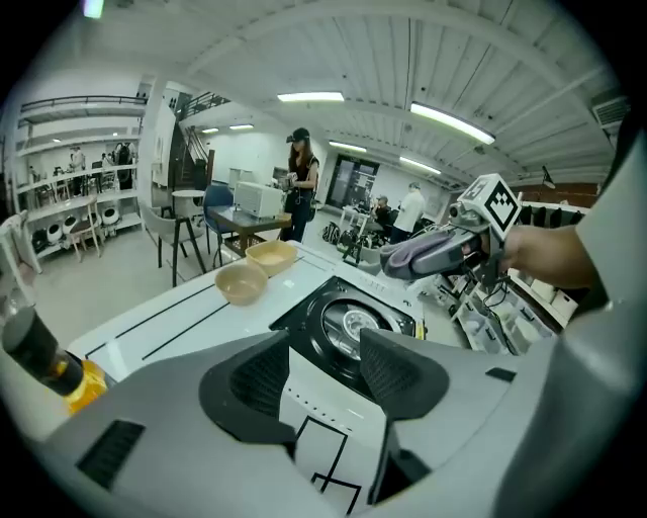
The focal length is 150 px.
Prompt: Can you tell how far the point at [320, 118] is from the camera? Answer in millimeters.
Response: approximately 3459 millimeters

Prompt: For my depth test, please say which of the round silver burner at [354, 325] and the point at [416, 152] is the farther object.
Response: the point at [416, 152]

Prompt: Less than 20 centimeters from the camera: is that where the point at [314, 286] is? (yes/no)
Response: no

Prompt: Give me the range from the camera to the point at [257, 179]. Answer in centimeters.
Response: approximately 475.2 centimeters

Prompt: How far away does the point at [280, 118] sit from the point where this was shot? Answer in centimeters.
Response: approximately 381.0 centimeters

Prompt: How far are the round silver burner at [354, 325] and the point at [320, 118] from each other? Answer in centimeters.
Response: approximately 515.8 centimeters

